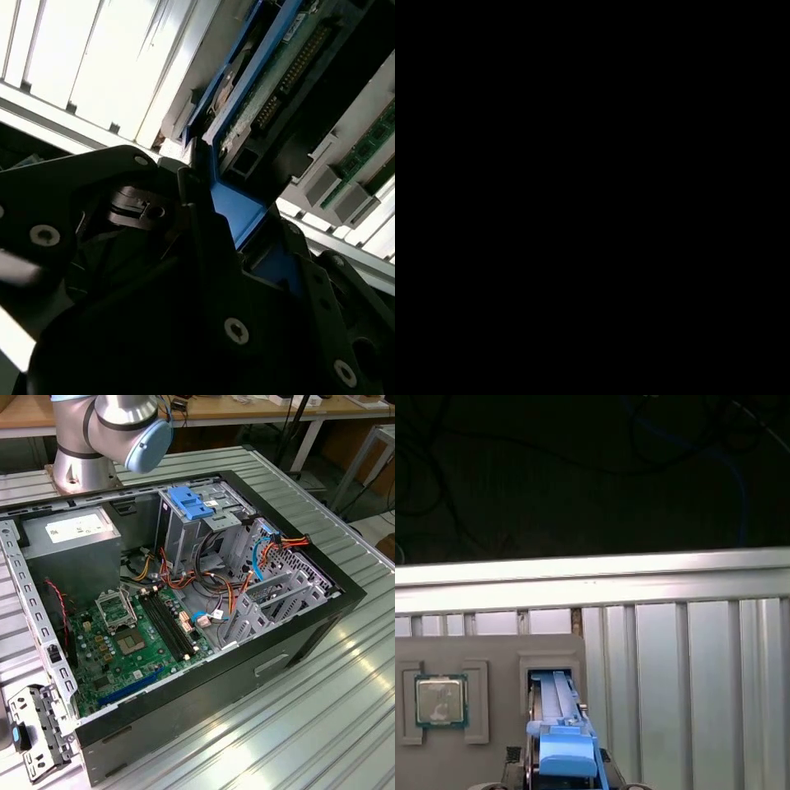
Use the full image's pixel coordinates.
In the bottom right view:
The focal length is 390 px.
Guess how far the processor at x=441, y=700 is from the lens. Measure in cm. 27.2 centimeters
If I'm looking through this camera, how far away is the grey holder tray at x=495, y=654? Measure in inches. 11.2 inches
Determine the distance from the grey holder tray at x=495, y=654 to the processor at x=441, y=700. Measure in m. 0.050 meters
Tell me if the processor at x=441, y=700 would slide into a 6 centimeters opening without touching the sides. yes
